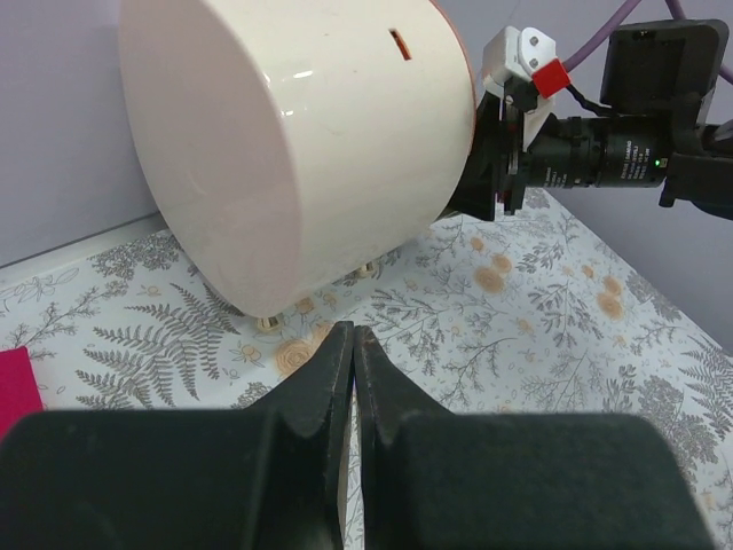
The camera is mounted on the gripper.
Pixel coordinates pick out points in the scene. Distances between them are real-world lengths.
Say how far point (525, 100) is from point (321, 353). 10.4 inches
What's the distance from my viewpoint to point (154, 80)? 11.7 inches
What's the range from the camera to point (321, 353)? 4.5 inches
How far away does point (75, 464) sit from the point where this was shot? 1.2 inches
